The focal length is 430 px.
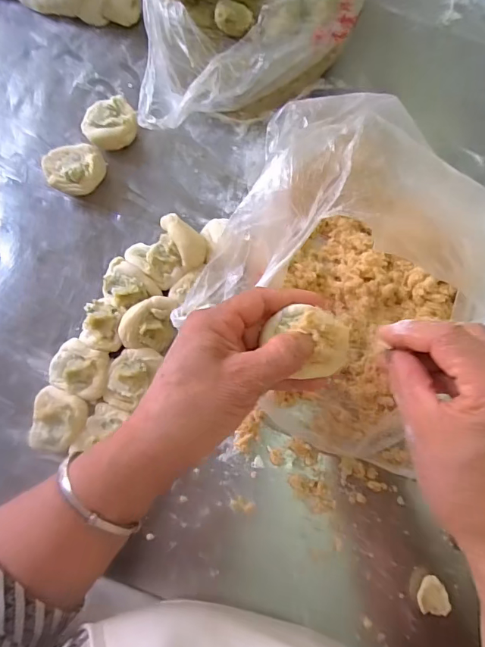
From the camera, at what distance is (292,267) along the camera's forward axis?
15.13 inches

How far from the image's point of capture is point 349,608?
1.074 feet

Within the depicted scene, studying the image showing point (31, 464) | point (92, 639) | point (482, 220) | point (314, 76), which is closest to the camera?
point (92, 639)

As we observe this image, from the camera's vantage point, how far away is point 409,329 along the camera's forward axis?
0.254 metres

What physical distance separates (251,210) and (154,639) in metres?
0.266

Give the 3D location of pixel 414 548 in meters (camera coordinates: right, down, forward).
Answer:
(0.137, 0.180, 0.342)

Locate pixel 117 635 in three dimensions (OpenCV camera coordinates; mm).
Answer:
(-65, 162, 223)

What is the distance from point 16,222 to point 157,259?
0.495 ft

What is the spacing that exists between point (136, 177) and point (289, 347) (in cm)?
26.2

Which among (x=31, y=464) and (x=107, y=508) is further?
(x=31, y=464)

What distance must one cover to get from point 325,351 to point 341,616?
0.207 meters

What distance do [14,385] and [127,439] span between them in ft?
0.622

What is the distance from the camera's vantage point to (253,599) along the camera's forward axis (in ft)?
1.081

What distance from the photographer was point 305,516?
34.2 cm

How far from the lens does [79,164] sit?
39.2 cm

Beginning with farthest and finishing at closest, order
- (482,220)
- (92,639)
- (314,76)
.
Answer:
1. (314,76)
2. (482,220)
3. (92,639)

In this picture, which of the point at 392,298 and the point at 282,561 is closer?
the point at 282,561

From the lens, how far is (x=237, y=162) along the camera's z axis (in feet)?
1.411

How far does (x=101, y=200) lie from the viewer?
0.416m

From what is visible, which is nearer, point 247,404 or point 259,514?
point 247,404

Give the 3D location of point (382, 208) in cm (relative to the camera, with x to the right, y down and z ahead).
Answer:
(9.3, -7.6, 28.4)

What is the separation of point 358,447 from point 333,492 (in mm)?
42

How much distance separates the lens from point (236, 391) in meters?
0.253
